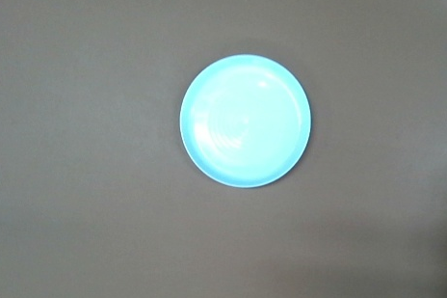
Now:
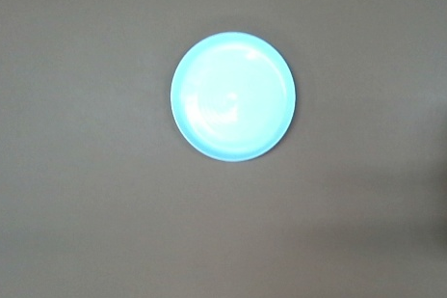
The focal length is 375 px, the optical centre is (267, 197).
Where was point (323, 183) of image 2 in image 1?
[325, 224]
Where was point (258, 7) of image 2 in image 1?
[285, 35]
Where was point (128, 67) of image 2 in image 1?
[142, 74]
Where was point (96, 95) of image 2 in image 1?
[103, 97]
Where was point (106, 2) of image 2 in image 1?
[131, 6]
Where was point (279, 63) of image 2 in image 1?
[298, 93]
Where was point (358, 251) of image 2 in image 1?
out of view
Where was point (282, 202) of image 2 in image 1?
[279, 237]
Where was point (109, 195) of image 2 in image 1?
[97, 202]
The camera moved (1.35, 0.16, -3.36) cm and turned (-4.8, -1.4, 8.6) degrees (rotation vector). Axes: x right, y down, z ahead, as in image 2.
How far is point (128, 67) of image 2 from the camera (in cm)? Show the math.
Match in image 1: (142, 74)
Lens distortion: small
With the camera's turn undone = (142, 74) rotated by (4.8, 1.4, -8.6) degrees = (129, 60)
Shift in y = 60 - 67 = -7 px, too small to triangulate
Depth by eye ≈ 56.8 cm
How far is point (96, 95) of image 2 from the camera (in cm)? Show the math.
Match in image 1: (103, 97)
Lens distortion: small
With the camera's turn undone = (103, 97) rotated by (4.8, 1.4, -8.6) degrees = (95, 90)
Shift in y = 90 - 95 = -5 px, too small to triangulate
Depth by eye ≈ 57.5 cm
